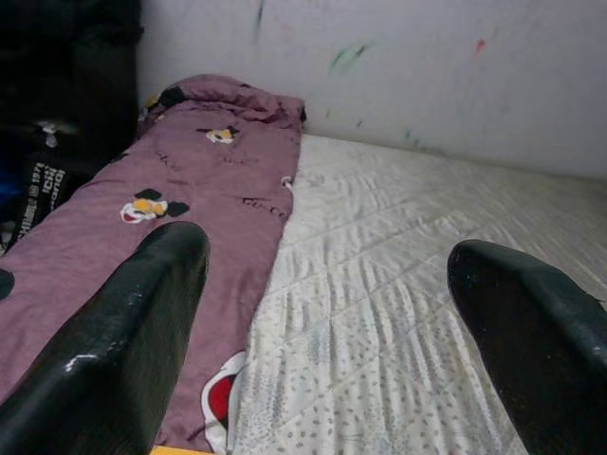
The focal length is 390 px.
What is the distance between the camera and the point at column 64, row 164? No need to be exact. Reply in plain English.
From the lens, the point at column 64, row 164 is about 1.02 m away.
Do you think the point at column 16, row 29 or the point at column 30, row 337 is closer to the camera? Reply in plain English.
Of the point at column 16, row 29 and the point at column 30, row 337, the camera is closer to the point at column 30, row 337.
Length of the straight line joining the point at column 153, row 130 and the point at column 16, row 29? No need to be exact. Reply in plain English.
The distance of the point at column 153, row 130 from the point at column 16, row 29 is about 0.35 m.
What's the distance to the point at column 583, row 310 from the camera position? No need to be exact. Reply in plain English.
The distance between the camera and the point at column 583, row 310 comes out to 0.06 m.
If you measured straight from the point at column 363, row 370 to the point at column 583, row 310 with a ruler, what would you get? No need to be exact. Reply in plain English.
Straight-line distance, the point at column 363, row 370 to the point at column 583, row 310: 0.50 m.
Identify whichever of the point at column 153, row 130 and the point at column 363, row 370 lies farther from the camera. Reply in plain English.
Ranking the point at column 153, row 130 and the point at column 363, row 370 by depth, the farther comes out as the point at column 153, row 130.
Estimate the true distance between the point at column 171, row 287 and the point at column 30, row 337. No need to be exact. Reply in plain English.
Taking depth into account, the point at column 171, row 287 and the point at column 30, row 337 are 0.49 m apart.
For this image, determine the depth of the point at column 171, row 287. No need to be exact. Reply in plain English.
The camera is separated from the point at column 171, row 287 by 0.07 m.
